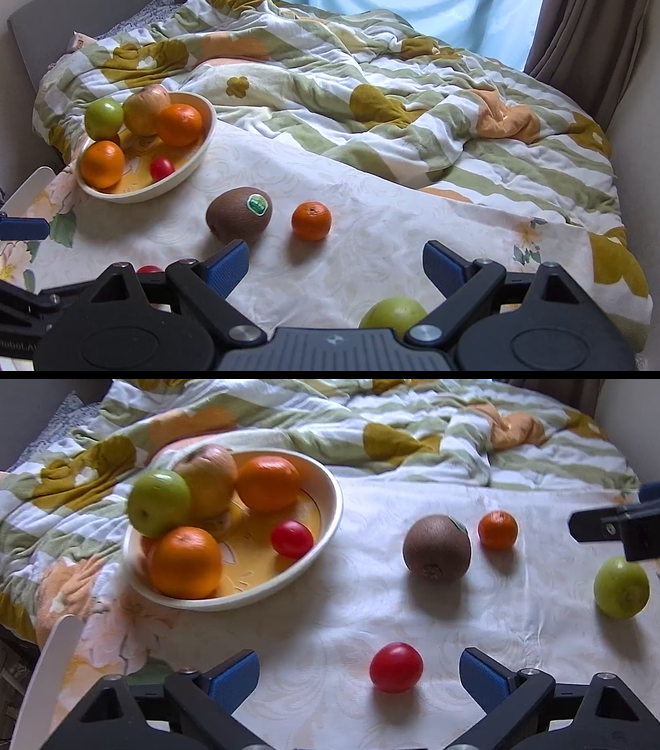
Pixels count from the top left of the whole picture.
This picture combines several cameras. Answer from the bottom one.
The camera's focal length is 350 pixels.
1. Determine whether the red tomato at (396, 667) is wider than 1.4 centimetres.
Yes
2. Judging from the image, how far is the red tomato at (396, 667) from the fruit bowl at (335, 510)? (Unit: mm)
Approximately 134 millimetres
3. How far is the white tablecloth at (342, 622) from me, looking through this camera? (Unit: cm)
Approximately 24.1 centimetres
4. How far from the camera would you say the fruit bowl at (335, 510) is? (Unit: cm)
Approximately 27.1 centimetres
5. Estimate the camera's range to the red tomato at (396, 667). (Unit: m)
Approximately 0.198 metres
